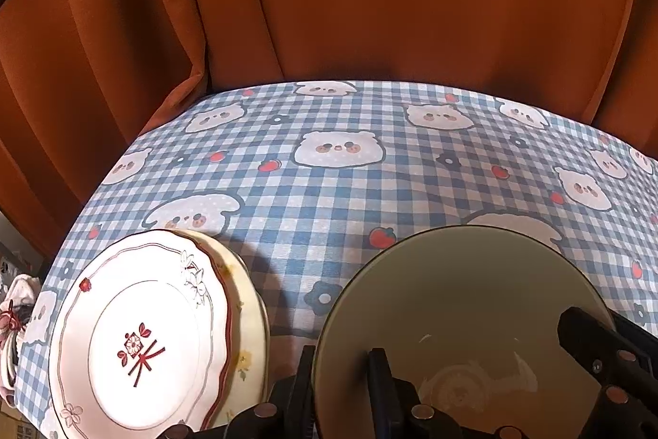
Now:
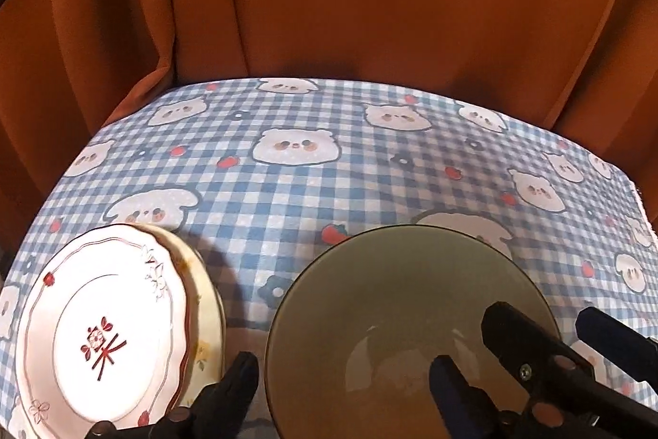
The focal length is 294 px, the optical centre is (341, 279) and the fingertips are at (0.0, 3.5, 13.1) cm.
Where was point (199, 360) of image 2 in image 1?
[240, 369]
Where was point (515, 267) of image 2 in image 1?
[574, 269]
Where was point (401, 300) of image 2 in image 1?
[458, 304]
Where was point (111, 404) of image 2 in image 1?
[146, 410]
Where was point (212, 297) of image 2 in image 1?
[256, 304]
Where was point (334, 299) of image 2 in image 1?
[388, 304]
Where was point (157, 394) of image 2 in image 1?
[195, 403]
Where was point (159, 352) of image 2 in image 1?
[198, 359]
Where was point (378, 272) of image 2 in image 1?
[435, 275]
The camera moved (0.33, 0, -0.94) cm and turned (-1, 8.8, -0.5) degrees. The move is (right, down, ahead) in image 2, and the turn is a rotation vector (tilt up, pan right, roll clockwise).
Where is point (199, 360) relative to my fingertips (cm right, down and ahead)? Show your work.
Match in image 1: (240, 369)
Lens distortion: too large to triangulate
Depth ≈ 14.8 cm
Right of the camera ≈ -8.1 cm
Down from the camera ≈ 4.6 cm
From the fingertips = (right, down, depth) - fingertips = (-8.1, 4.6, 14.8) - (0.0, 3.5, 13.1) = (-8.1, 1.1, 1.7) cm
Is that point where the fingertips would close? no
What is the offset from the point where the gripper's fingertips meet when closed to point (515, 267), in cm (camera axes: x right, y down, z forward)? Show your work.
Match in image 1: (574, 269)
Lens distortion: too large to triangulate
Depth ≈ 12.1 cm
Right of the camera ≈ 8.2 cm
Down from the camera ≈ -0.6 cm
From the fingertips = (right, down, depth) - fingertips = (8.2, -0.6, 12.1) - (0.0, 3.5, 13.1) = (8.2, -4.1, -1.0) cm
Is that point where the fingertips would close? no
